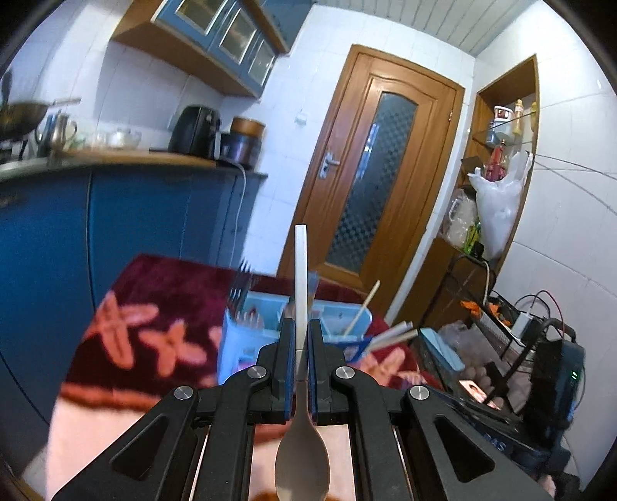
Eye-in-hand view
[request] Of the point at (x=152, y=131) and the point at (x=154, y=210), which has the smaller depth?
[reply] the point at (x=154, y=210)
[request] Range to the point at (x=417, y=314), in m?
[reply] 1.253m
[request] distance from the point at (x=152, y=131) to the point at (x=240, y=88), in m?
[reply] 0.616m
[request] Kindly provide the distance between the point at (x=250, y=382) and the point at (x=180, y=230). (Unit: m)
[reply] 0.958m
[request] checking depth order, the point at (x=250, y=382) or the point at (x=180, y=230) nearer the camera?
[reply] the point at (x=250, y=382)
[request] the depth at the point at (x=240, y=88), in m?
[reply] 1.173m
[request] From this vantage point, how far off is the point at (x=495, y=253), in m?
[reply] 0.666m
